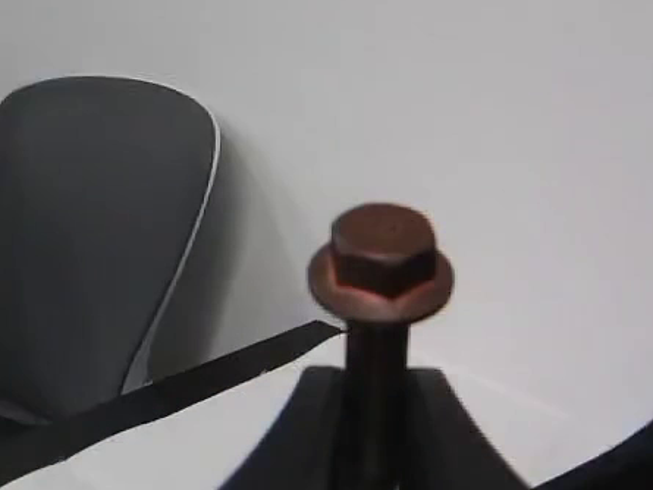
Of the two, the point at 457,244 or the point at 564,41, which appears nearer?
the point at 564,41

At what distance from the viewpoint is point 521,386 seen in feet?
2.544

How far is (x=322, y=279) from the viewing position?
0.313ft

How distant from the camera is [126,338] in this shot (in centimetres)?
94.1

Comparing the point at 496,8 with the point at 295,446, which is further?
the point at 496,8

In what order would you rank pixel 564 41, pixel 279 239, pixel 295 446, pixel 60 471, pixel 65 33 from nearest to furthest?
pixel 295 446 → pixel 60 471 → pixel 564 41 → pixel 279 239 → pixel 65 33

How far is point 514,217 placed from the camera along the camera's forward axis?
74.5cm

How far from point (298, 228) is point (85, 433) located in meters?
0.381

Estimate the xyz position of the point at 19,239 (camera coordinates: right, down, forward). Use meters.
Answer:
(-0.450, -0.008, 1.101)

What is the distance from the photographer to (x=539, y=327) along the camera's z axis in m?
0.750

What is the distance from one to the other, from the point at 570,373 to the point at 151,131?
0.605 meters

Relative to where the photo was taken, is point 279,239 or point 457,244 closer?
point 457,244

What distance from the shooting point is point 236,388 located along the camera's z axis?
0.736 metres

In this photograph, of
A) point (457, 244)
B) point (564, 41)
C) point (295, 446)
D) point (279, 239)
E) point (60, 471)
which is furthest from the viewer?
point (279, 239)

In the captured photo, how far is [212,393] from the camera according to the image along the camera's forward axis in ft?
2.383

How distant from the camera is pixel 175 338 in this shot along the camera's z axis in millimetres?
1134

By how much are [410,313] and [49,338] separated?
1.058 metres

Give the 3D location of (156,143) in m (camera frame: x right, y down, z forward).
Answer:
(-0.221, -0.133, 0.956)

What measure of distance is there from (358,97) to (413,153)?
0.095m

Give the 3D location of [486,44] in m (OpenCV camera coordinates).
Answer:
(0.164, -0.205, 0.730)

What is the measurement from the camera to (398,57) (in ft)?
2.607

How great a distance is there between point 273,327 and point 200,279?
0.492ft

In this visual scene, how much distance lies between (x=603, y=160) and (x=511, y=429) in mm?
275
